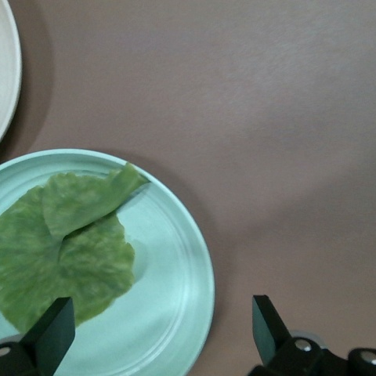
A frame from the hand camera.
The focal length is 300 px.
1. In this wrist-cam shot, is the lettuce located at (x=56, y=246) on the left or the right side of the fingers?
left
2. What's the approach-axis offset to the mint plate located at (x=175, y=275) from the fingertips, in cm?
5.3 centimetres
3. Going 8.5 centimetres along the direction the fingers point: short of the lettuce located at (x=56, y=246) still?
no
